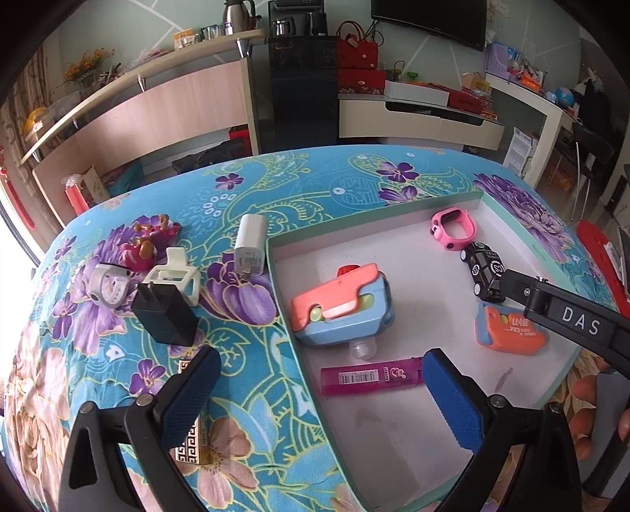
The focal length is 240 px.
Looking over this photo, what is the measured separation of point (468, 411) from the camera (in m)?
0.063

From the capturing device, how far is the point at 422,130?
118.5cm

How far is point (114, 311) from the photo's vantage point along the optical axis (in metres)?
0.195

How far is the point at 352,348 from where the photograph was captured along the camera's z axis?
0.537 feet

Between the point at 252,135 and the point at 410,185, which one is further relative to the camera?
the point at 252,135

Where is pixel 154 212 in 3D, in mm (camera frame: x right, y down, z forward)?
(-246, -98, 291)

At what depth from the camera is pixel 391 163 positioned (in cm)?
34.1

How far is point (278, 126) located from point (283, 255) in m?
1.124

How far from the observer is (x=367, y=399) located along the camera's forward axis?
0.151 meters

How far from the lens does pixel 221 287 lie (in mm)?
215

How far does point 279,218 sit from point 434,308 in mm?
190

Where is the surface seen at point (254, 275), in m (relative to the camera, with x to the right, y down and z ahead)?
(-0.062, -0.002, 0.224)

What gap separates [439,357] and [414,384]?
65mm

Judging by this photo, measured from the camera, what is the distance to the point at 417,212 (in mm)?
250

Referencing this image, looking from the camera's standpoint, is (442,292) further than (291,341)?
Yes

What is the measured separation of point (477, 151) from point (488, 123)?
0.329 metres

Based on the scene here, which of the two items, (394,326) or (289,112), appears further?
(289,112)

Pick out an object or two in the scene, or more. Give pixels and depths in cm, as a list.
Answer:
- lighter (370, 379): 15.0 cm
- box (276, 284): 18.6 cm
